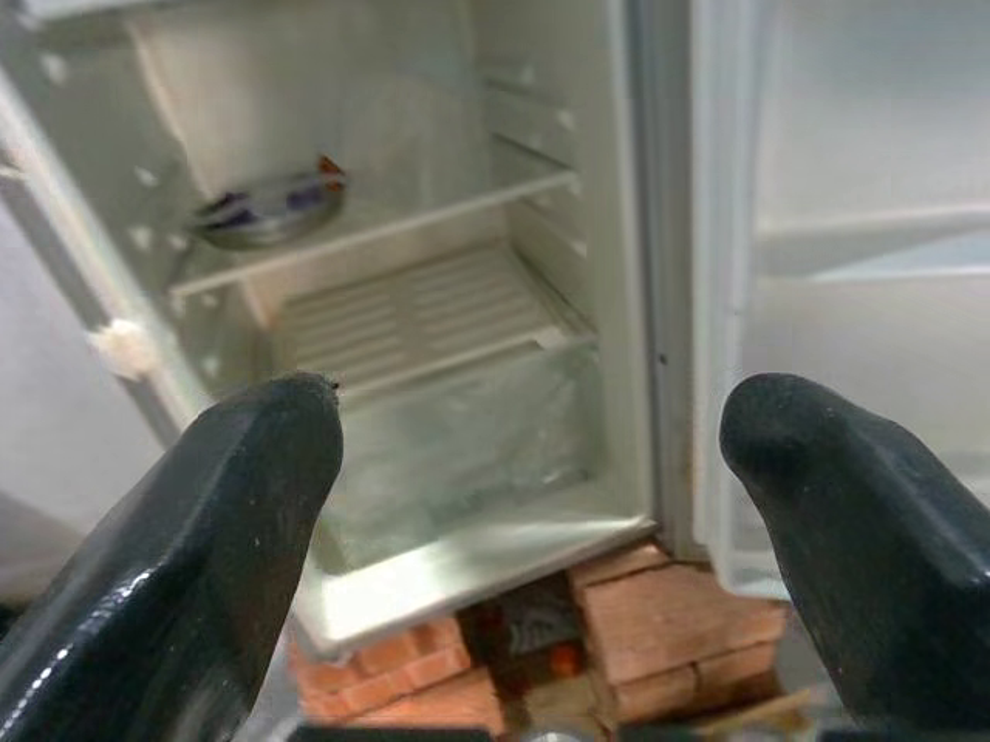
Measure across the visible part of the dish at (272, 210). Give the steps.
Real span ≈ 13.0 cm
Endpoints: (199, 239), (346, 183)
Span in pixels = √((346 - 199)² + (239 - 183)²) = 157 px
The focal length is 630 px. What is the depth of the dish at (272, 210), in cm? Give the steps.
Distance = focal length × real span / span in pixels = 630 × 13.0 / 157 = 52.2 cm
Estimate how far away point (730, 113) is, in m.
0.38
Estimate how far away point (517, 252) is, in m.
0.76
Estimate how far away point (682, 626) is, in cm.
67.2
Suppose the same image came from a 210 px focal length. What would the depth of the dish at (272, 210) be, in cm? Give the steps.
Distance = focal length × real span / span in pixels = 210 × 13.0 / 157 = 17.4 cm
